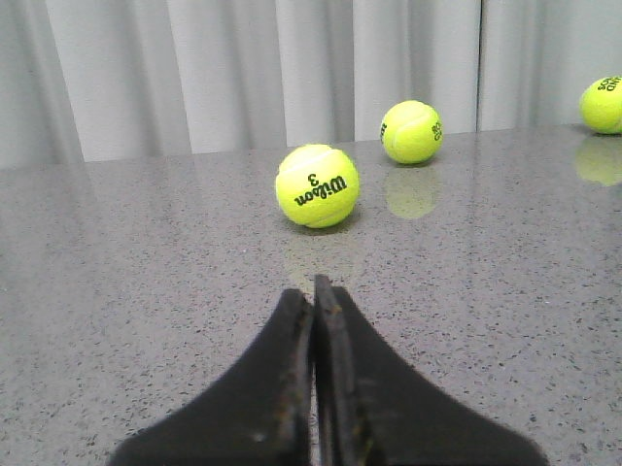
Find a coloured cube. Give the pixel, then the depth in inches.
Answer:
not visible
